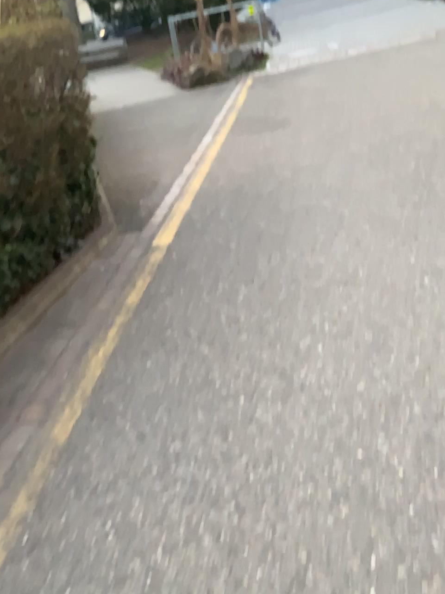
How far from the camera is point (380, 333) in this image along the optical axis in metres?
3.17

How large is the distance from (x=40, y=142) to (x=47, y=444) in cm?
217

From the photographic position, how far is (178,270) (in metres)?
4.51

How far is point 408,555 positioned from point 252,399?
1.04 metres

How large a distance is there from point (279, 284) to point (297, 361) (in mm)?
916

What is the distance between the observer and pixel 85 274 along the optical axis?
185 inches

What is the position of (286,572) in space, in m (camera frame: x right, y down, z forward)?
(0.17, 0.73, 1.97)

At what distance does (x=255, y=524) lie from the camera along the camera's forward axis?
7.15 ft

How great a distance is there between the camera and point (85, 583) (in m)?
2.09

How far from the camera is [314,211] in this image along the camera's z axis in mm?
5004

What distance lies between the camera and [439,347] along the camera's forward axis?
9.66ft

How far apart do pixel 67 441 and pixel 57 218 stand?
2146 millimetres

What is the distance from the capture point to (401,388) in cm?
272

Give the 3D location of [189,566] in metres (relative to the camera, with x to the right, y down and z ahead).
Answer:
(-0.09, 0.75, 2.07)

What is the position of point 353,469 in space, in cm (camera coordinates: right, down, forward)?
(41, 54, 234)

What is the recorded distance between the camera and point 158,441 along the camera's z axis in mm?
2729
